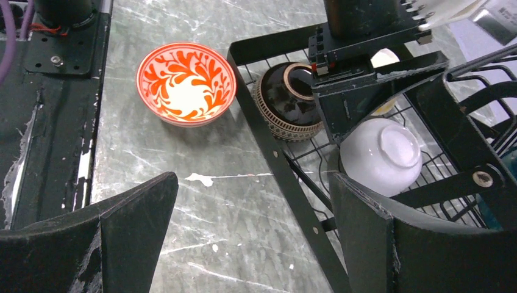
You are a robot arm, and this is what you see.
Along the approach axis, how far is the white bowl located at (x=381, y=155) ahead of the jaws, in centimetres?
The white bowl located at (x=381, y=155): 11.6 centimetres.
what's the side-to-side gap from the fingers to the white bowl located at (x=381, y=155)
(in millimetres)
Best guess: 149 millimetres to the right.
